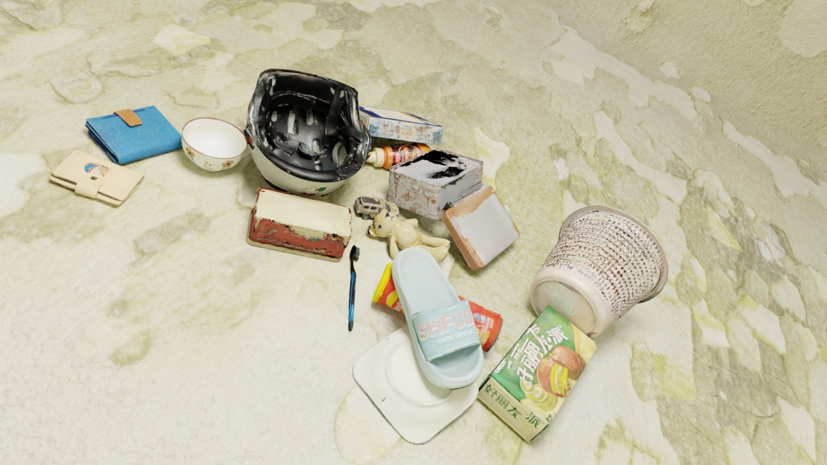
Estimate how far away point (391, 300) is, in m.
0.963
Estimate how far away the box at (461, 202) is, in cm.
119.8
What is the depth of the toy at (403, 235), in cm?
110.8
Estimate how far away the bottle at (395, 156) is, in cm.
128.8
